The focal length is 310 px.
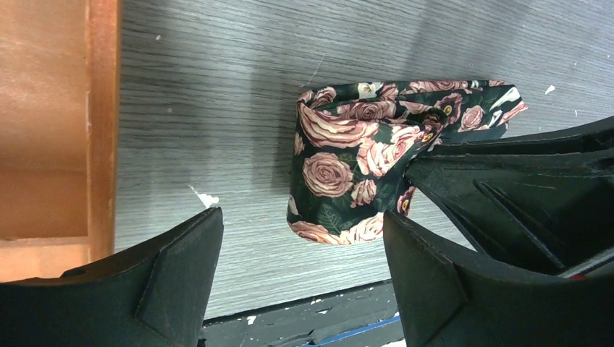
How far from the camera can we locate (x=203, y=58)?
0.133 meters

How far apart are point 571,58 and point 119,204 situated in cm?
33.0

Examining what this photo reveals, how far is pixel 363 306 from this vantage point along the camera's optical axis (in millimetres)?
297

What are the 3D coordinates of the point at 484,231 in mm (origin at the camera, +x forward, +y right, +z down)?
(154, 88, 28)

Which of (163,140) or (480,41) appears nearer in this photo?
(163,140)

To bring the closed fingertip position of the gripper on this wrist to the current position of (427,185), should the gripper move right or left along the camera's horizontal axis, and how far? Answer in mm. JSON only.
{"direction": "right", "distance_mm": 65}

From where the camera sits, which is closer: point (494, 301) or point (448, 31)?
point (494, 301)

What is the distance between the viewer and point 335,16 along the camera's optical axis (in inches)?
5.84

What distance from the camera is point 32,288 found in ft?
0.149

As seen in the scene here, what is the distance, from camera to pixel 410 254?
0.109 m

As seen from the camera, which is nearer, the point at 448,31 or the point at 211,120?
the point at 211,120

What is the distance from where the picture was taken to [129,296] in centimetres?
7.0

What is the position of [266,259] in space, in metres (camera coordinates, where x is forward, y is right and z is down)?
(0.211, -0.027, 0.056)

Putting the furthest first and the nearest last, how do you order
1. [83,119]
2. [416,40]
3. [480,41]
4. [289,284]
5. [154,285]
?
[289,284]
[480,41]
[416,40]
[83,119]
[154,285]

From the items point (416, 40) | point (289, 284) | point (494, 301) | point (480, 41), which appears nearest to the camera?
point (494, 301)

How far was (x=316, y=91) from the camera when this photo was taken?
0.524ft

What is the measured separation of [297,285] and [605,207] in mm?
186

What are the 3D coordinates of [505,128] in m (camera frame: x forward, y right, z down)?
(0.242, 0.155, -0.037)

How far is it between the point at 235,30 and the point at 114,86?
67 millimetres

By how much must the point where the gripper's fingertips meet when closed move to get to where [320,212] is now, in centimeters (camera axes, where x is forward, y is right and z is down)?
(-0.3, 0.9, 0.0)

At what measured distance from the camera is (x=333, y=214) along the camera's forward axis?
145 mm

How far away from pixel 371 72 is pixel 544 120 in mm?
199

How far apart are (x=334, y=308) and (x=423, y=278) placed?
20.1 cm

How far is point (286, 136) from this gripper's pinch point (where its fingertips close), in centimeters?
4.5

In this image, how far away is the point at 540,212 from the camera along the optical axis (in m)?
0.135

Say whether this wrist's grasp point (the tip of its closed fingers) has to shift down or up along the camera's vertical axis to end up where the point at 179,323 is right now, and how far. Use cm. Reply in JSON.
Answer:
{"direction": "down", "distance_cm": 2.9}

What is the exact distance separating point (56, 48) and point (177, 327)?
0.341 ft
